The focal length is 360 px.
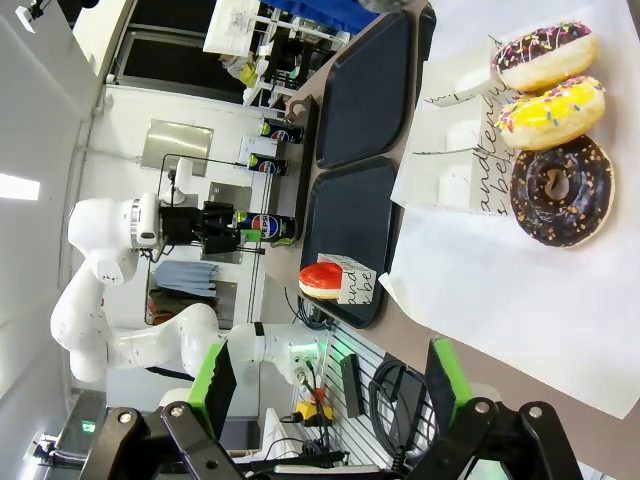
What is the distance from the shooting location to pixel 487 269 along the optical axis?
32.2cm

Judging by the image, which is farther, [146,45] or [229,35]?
[146,45]

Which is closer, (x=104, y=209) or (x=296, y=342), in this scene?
(x=104, y=209)

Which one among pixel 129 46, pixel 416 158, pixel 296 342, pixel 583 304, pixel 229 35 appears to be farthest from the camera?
pixel 129 46

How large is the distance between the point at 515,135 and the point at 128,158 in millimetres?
3833

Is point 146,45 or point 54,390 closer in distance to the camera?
point 54,390

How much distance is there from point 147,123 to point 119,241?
3.399 meters

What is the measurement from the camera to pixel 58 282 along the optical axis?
109.73 inches

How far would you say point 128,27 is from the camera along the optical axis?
128.10 inches

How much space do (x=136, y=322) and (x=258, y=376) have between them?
4.626 feet

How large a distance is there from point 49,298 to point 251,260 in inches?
82.51

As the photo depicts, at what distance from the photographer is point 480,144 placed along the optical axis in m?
0.288

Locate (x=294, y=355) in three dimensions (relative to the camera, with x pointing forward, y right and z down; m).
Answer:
(1.130, -0.084, 0.349)

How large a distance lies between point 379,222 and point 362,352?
0.403 metres

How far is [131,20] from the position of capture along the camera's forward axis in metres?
3.243

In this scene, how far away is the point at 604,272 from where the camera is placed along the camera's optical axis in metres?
0.209

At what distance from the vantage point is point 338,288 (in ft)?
1.730

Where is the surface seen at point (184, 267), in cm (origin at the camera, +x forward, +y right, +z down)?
(349.9, -138.3, 20.7)

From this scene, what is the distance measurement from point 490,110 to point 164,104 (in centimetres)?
384.0

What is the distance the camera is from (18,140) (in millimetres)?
1730

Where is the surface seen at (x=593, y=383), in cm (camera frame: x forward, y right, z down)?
(20.3, 20.6, 10.3)

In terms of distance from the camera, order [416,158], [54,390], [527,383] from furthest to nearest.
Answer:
[54,390], [416,158], [527,383]

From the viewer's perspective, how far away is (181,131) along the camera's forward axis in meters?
3.477
